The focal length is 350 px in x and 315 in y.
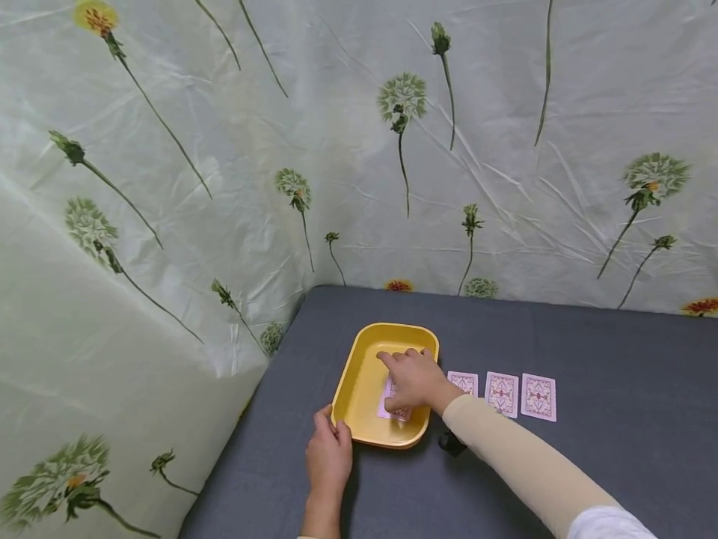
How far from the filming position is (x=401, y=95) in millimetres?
529

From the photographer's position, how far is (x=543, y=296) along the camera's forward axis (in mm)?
757

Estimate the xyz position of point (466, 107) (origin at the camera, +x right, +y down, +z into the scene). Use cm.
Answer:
(16.3, -27.1, 51.7)

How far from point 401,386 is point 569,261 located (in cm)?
43.2

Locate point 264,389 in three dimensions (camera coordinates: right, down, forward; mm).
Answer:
(-188, 266, 716)

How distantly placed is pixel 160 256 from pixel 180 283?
0.055 meters

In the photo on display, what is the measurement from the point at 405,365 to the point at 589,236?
0.419m

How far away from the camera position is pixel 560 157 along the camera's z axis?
52.6 cm

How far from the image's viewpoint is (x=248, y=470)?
605 mm

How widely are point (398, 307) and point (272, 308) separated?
288 mm

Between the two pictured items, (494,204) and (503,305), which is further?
(503,305)

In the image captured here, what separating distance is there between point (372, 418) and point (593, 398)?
15.25 inches

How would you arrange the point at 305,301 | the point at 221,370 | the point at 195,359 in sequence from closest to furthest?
the point at 195,359 → the point at 221,370 → the point at 305,301

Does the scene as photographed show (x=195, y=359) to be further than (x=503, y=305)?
No

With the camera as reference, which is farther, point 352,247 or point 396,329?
point 352,247

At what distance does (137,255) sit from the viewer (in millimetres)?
474

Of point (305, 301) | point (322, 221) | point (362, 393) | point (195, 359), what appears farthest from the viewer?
point (305, 301)

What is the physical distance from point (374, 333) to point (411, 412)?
6.72 inches

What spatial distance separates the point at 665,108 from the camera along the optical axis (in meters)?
0.439

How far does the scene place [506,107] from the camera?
19.71 inches

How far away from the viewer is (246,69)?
55.3 centimetres

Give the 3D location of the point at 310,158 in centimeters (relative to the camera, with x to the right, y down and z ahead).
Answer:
(-8.7, -22.1, 63.9)

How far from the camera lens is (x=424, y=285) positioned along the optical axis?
2.709ft
